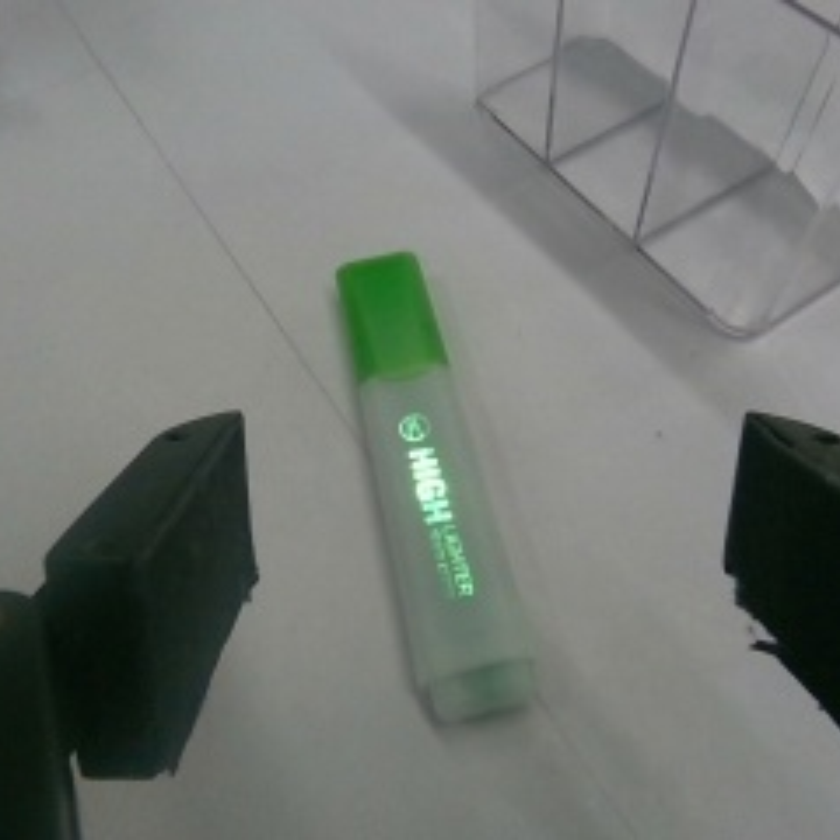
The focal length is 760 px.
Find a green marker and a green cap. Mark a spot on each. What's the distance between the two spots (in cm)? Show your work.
Green marker: at (456, 586), depth ≈ 16.2 cm
Green cap: at (379, 285), depth ≈ 20.7 cm
Gap in the image plane ≈ 7.4 cm
Depth gap = 20.7 - 16.2 = 4.5 cm
Straight-line distance = sqrt(gap in the image plane^2 + depth gap^2) = sqrt(7.4^2 + 4.5^2) = 8.7 cm
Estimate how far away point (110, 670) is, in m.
0.068
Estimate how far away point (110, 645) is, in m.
0.068
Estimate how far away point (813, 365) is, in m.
0.200
